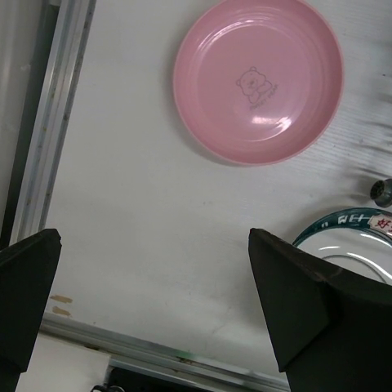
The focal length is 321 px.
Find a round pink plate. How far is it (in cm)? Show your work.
Pixel: (258, 80)
Edges: (174, 82), (342, 82)
Apparent size = 342 - 174 = 168 px
Real size: about 19.9 cm
Distance = focal length * real size / apparent size = 321 * 19.9 / 168 = 38.0 cm
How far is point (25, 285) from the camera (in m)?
0.115
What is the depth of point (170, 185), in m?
0.419
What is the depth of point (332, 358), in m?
0.076
